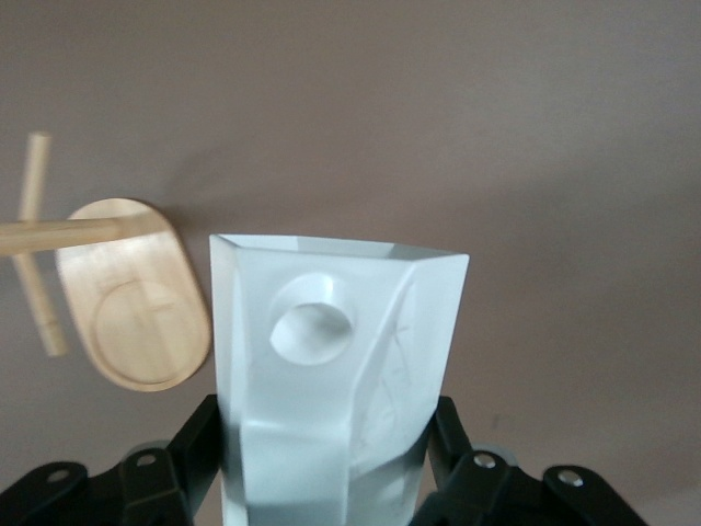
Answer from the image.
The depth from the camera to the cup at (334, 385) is 4.3 inches.
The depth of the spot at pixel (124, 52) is 17.3 inches.
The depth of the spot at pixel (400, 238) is 18.9 inches.
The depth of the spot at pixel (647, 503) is 21.4 inches.
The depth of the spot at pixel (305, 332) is 4.4 inches.
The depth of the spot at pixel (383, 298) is 4.3 inches.
